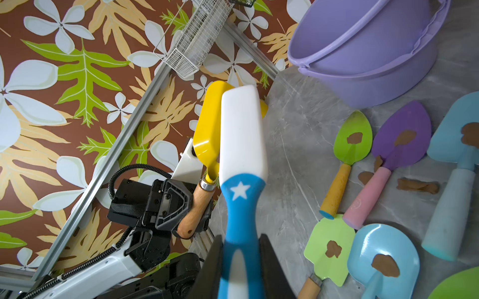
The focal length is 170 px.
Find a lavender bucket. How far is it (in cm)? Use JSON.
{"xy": [376, 51], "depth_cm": 24.6}
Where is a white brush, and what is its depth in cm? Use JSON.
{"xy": [242, 135], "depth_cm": 12.6}
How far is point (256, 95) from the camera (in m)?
0.146
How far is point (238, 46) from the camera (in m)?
0.753
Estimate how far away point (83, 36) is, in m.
0.515
